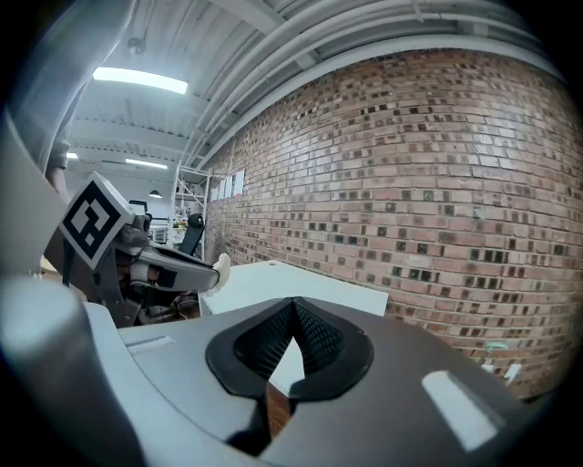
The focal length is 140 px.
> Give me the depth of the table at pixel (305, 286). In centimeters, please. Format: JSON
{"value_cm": 62.0}
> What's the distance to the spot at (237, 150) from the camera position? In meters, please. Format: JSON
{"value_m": 1.649}
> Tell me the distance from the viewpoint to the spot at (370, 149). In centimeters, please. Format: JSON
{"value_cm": 62.2}
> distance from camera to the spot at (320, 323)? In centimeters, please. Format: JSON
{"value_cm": 7.3}
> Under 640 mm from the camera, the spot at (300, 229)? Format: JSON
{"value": false}
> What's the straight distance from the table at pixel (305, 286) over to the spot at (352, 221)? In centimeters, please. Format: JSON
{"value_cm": 41.5}
